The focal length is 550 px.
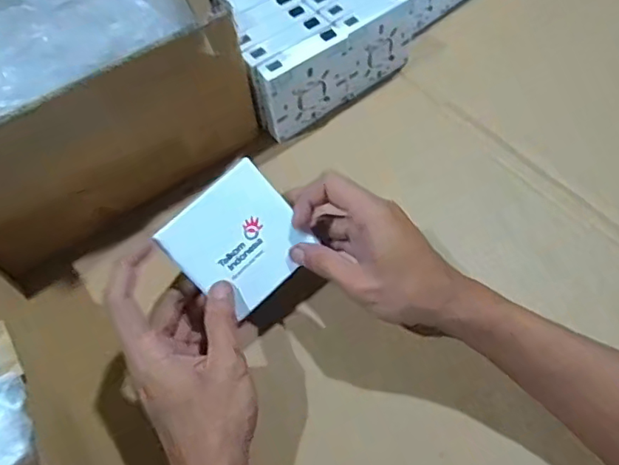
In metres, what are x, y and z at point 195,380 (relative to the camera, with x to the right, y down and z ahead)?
(-0.067, 0.089, 0.349)

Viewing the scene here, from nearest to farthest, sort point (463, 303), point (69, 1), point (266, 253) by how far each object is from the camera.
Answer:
point (463, 303) → point (266, 253) → point (69, 1)

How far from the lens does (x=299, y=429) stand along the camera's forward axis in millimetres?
402

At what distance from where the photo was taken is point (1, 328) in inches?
13.85

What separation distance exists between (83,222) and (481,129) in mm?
367

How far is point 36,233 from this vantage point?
0.459m

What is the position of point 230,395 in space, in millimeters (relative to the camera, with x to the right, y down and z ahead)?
(-46, 99, 351)

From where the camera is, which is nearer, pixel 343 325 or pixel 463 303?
pixel 463 303

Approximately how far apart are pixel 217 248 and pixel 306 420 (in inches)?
5.45

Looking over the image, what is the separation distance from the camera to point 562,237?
1.507 feet

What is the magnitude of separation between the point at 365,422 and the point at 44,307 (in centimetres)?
27.8

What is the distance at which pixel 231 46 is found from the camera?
432 millimetres

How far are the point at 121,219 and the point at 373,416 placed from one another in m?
0.268

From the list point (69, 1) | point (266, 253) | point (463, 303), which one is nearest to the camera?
point (463, 303)

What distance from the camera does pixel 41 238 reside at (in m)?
0.464

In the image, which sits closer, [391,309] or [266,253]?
[391,309]

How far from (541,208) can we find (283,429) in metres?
0.287

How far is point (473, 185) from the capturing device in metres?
0.506

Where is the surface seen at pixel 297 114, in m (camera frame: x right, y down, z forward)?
(-0.009, -0.111, 0.510)

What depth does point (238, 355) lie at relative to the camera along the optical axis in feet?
1.181

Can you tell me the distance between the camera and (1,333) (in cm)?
34.9

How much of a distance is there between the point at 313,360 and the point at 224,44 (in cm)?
25.4
